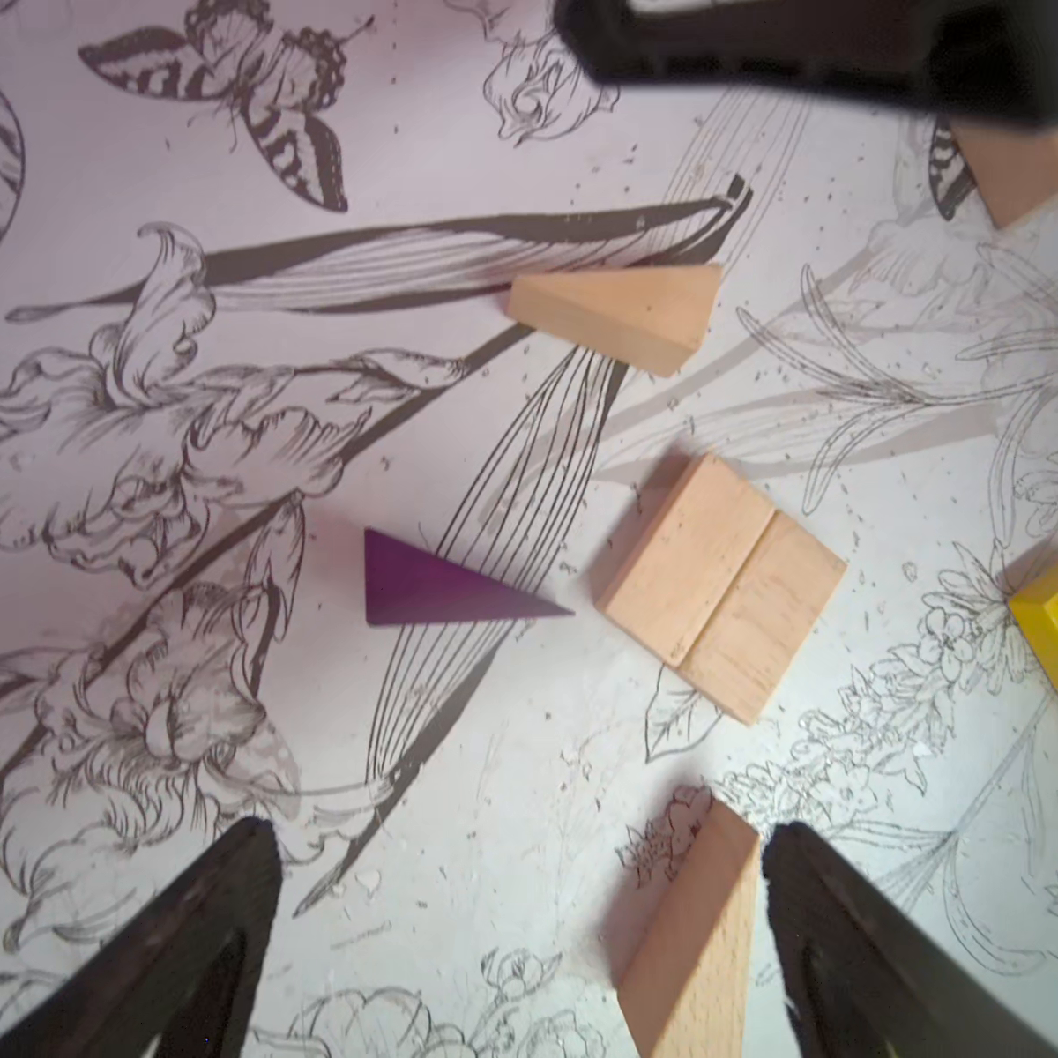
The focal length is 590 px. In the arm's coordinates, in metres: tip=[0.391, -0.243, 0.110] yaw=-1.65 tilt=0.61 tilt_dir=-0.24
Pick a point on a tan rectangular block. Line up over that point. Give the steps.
Tan rectangular block: pixel (763, 619)
Going straight down, the gripper lands at: (495, 727)
Gap right in the image ≈ 0.086 m
Gap up in the image ≈ 0.033 m
Image right, in the arm's axes = (cos(yaw), sin(yaw)) = (cos(-1.65), sin(-1.65)) = (-0.079, -0.997)
Image up, in the arm's axes = (-sin(yaw), cos(yaw)) = (0.997, -0.079)
Move = gap right × image right + gap up × image up = 0.086 × (-0.079, -0.997) + 0.033 × (0.997, -0.079) = (0.026, -0.088) m
Goal = tip + move = (0.391, -0.243) + (0.026, -0.088) = (0.417, -0.331) m
Length of the move = √(0.026² + (-0.088)²) = 0.092 m
Lined up already (within 0.02 m)? 0.092 ≥ 0.02, so no
